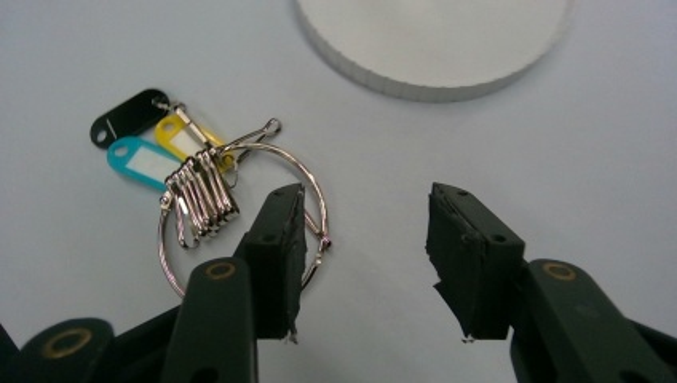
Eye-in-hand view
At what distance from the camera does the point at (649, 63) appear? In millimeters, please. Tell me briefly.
From the lens, the point at (649, 63) is about 205 mm away.
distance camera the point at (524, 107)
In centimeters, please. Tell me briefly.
The estimated depth of the point at (524, 107) from the camera is 19.8 cm.
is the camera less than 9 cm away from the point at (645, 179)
Nope.
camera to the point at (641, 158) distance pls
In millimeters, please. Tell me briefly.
The range from the camera to the point at (641, 158) is 191 mm.
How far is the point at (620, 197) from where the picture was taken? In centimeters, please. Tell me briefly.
Looking through the camera, the point at (620, 197) is about 18.6 cm away.
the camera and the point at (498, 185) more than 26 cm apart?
Nope.
